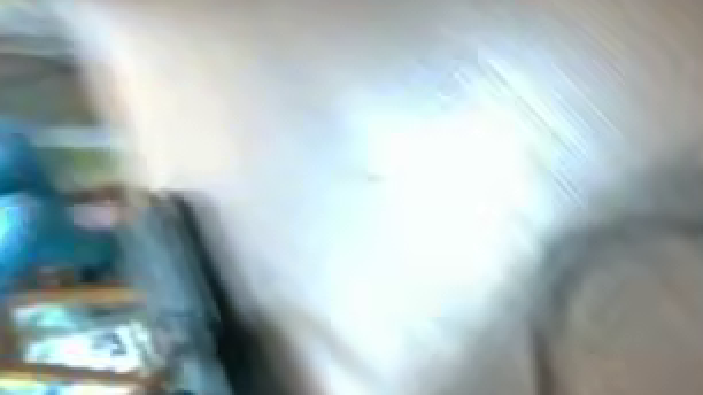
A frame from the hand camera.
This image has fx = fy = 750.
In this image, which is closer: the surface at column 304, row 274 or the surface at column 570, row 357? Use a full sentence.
In the comparison between the surface at column 304, row 274 and the surface at column 570, row 357, the closer to the camera is the surface at column 570, row 357.
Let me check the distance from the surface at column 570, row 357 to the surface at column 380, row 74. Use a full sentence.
The Euclidean distance from the surface at column 570, row 357 to the surface at column 380, row 74 measures 5.4 in.
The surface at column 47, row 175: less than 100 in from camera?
Yes.
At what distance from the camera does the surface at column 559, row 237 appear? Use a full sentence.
The surface at column 559, row 237 appears at a camera distance of 8.8 in.
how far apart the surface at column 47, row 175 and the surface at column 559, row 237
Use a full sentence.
The straight-line distance between the surface at column 47, row 175 and the surface at column 559, row 237 is 63.6 in.
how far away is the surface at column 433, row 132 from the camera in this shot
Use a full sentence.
The depth of the surface at column 433, row 132 is 10.7 in.
